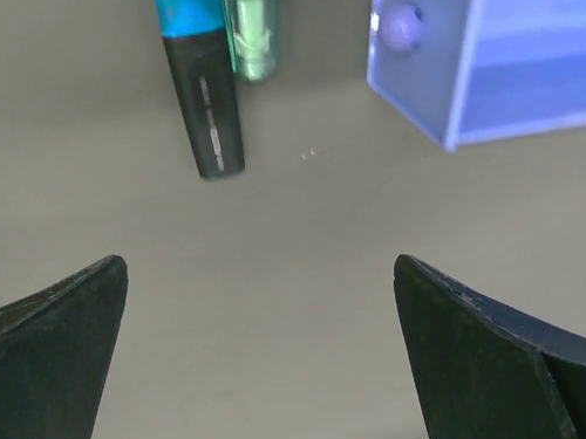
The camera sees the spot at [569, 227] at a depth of 14 in.
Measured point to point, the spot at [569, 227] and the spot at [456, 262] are 4 in apart.
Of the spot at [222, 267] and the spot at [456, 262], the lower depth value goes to the spot at [222, 267].
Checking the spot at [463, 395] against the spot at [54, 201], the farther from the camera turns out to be the spot at [54, 201].
